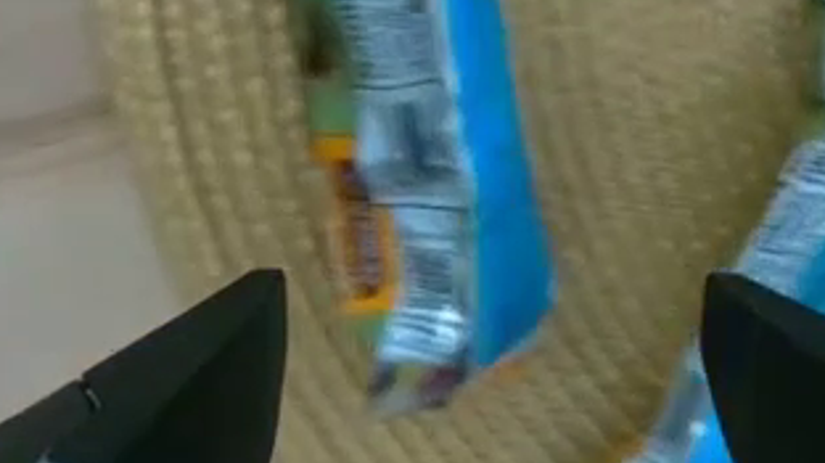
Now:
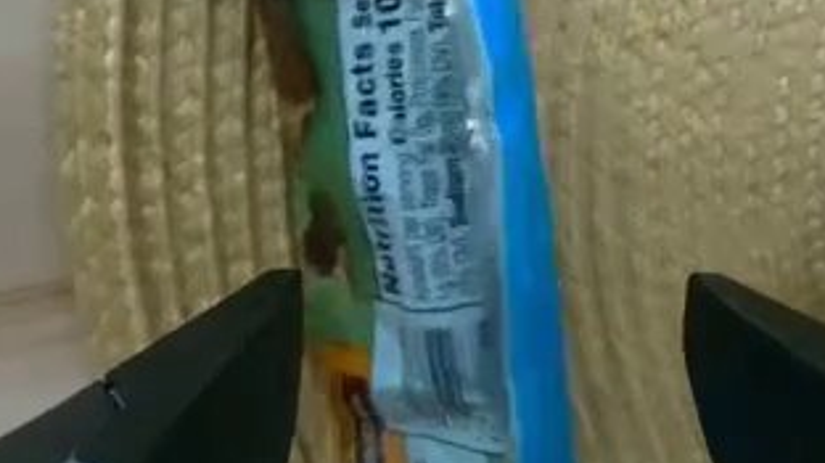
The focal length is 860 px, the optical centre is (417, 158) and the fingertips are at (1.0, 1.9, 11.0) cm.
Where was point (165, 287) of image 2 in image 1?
[190, 100]
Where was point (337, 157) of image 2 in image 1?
out of view
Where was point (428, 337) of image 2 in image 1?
[399, 111]
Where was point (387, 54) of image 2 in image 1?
out of view
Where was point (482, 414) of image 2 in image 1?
[447, 175]
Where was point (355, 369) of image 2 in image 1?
[345, 153]
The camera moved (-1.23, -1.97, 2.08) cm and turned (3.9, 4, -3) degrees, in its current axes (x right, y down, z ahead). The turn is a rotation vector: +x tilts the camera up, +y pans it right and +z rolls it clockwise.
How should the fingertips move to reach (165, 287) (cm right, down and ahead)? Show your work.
Match in image 1: (190, 100)
Lens distortion: small
Corrected for the turn = (190, 100) rotated by (-3.9, -4, 3) degrees = (127, 144)
Disparity in y = 144 − 287 = -143 px
Pixels from centre = 144 − 158 = -14 px
Depth = (focal length × move down − pixels from centre × move ahead) ÷ disparity = (860 × (-1.97) − (-14) × 2.08) ÷ (-143) = (-1694.2 − (-29.12)) ÷ (-143) = -1665.08 ÷ (-143) = 11.6 cm
Right of the camera = (x − centre x) × depth ÷ focal length = (165 − 417) × 11.6 ÷ 860 = -3.4 cm
Down from the camera = (y − centre y) × depth ÷ focal length = (287 − 158) × 11.6 ÷ 860 = 1.7 cm
From the fingertips = (right, down, depth) − fingertips = (-3.4, 1.7, 11.6) − (1.0, 1.9, 11.0) = (-4.4, -0.2, 0.6) cm
Between the fingers? maybe
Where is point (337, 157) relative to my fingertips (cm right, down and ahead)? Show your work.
Match in image 1: out of view, so can't triangulate
Estimated depth ≈ 10.1 cm
Right of the camera = (x − centre x) × depth ÷ focal length = (337 − 417) × 10.1 ÷ 860 = -0.9 cm
Down from the camera = (y − centre y) × depth ÷ focal length = (157 − 158) × 10.1 ÷ 860 = 0.0 cm
From the fingertips = (right, down, depth) − fingertips = (-0.9, 0.0, 10.1) − (1.0, 1.9, 11.0) = (-1.9, -1.9, -0.9) cm
Between the fingers? no
